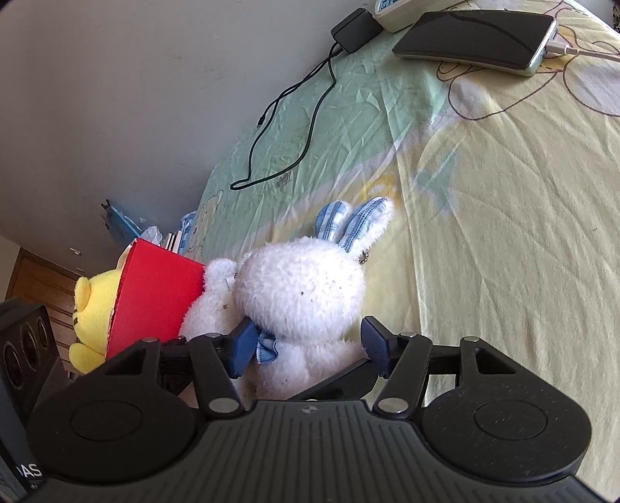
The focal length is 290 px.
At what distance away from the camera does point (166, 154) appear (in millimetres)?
636

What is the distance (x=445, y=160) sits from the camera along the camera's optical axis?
0.158 meters

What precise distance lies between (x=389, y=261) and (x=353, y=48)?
1.031ft

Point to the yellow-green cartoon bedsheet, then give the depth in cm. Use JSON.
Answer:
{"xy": [504, 232], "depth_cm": 11.6}

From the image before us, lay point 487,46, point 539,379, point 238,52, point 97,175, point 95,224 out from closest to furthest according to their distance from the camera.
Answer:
point 539,379 < point 487,46 < point 238,52 < point 97,175 < point 95,224

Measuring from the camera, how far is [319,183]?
10.23 inches

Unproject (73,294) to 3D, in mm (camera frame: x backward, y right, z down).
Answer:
(-1932, -2145, 392)

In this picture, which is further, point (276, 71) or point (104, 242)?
point (104, 242)

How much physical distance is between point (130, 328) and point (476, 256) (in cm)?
24.5

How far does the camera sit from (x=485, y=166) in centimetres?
13.4

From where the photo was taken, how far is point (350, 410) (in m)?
0.055

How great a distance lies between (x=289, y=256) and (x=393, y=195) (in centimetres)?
8.8

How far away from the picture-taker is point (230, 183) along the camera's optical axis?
1.627 feet

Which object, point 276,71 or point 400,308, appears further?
point 276,71

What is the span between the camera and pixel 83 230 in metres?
1.099

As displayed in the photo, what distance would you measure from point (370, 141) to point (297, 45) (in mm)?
290

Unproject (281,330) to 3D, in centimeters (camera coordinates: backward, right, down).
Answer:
(-12.9, -1.3, 3.6)

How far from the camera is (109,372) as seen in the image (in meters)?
0.062
